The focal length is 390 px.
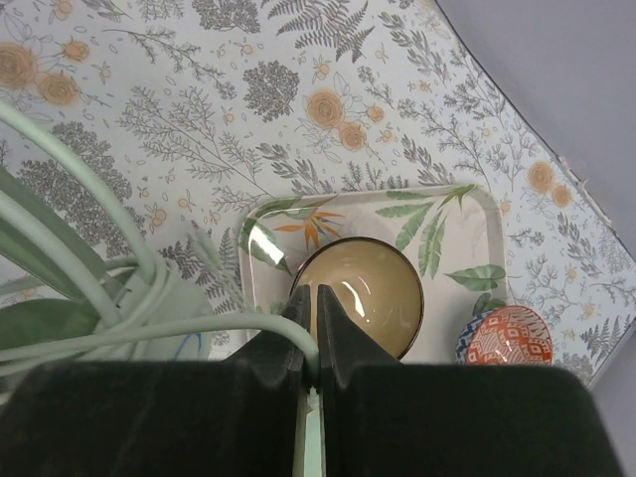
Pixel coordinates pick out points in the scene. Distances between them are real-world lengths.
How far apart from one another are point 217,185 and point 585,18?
0.388 meters

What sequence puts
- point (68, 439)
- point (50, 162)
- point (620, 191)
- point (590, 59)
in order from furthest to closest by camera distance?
point (620, 191)
point (590, 59)
point (50, 162)
point (68, 439)

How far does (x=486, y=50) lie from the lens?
46.2 centimetres

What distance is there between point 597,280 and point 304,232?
1.357 ft

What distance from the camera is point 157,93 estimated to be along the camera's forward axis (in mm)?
372

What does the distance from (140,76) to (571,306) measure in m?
0.579

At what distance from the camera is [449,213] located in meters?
0.455

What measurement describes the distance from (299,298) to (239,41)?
1.156 ft

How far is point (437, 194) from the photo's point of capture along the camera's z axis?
448mm

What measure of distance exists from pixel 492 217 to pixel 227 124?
0.320 metres

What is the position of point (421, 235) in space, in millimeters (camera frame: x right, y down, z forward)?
(118, -9, 445)

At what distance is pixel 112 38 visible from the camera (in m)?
0.360

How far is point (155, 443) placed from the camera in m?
0.030

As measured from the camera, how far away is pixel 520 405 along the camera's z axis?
31 mm

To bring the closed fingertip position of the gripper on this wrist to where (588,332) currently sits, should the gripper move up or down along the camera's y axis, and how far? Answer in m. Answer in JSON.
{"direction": "down", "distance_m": 0.102}

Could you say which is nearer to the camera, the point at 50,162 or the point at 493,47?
the point at 50,162

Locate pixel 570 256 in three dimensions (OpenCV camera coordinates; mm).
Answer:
(333, 19, 509)

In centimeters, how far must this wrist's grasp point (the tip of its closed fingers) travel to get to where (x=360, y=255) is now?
23.8

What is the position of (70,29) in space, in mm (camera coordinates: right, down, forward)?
(-226, -194, 351)

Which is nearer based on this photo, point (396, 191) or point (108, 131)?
point (108, 131)

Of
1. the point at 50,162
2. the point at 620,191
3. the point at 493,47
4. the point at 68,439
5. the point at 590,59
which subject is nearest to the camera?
the point at 68,439

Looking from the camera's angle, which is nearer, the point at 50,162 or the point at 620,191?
the point at 50,162

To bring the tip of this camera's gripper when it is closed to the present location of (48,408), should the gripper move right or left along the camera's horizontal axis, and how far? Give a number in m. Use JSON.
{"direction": "left", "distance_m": 0.020}

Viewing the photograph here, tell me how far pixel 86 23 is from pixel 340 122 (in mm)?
256

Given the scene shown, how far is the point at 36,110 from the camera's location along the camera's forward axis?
346 mm

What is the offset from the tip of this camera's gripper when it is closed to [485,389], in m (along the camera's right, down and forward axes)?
(0.015, -0.007, -0.117)

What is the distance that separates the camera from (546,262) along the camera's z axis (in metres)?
0.499
